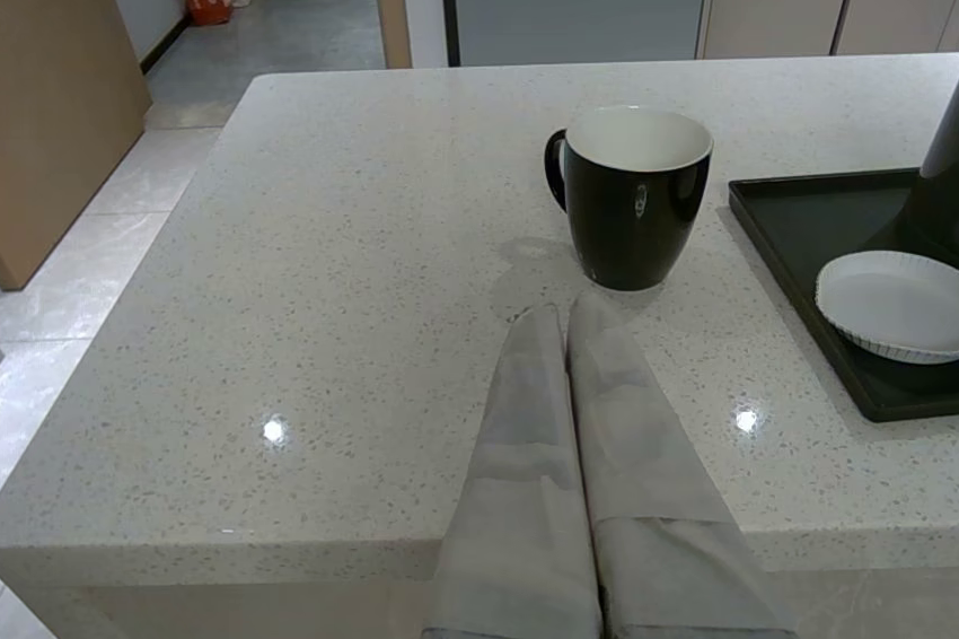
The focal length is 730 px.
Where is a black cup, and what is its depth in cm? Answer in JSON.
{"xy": [627, 187], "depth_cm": 42.2}
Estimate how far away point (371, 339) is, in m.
0.460
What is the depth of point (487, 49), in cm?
184.9
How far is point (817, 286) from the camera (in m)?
0.478
